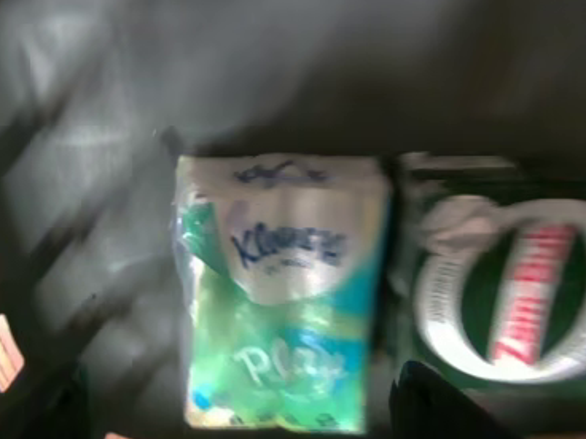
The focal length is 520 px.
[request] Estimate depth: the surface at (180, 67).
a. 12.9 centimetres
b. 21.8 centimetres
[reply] a
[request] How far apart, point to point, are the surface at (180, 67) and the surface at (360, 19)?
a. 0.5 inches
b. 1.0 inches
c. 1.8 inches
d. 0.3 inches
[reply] c
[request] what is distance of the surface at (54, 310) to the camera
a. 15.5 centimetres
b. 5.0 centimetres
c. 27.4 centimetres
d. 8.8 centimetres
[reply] a
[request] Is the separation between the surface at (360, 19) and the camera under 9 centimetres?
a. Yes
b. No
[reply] b
